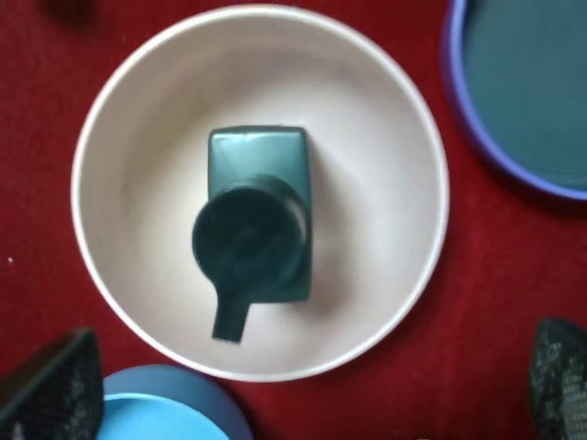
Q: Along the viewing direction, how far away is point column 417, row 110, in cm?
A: The camera is 22.0 centimeters from point column 417, row 110.
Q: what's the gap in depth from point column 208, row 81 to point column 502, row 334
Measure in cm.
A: Around 5.0 centimeters, I think.
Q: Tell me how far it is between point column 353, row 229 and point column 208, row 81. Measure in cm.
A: Roughly 10.2 centimeters in a straight line.
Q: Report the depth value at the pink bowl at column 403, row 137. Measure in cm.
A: Roughly 24.1 centimeters.
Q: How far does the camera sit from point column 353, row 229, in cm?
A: Point column 353, row 229 sits about 28.5 centimeters away.
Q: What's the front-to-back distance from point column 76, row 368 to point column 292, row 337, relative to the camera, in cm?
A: About 14.5 centimeters further away.
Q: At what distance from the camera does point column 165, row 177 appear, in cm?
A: Looks like 27.5 centimeters.
